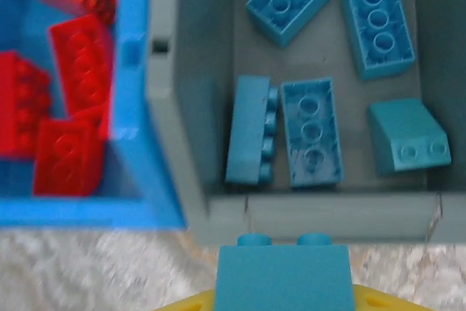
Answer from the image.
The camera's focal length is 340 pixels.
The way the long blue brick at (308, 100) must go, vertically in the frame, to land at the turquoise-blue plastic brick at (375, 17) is up.
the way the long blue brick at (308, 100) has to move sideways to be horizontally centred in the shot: left.
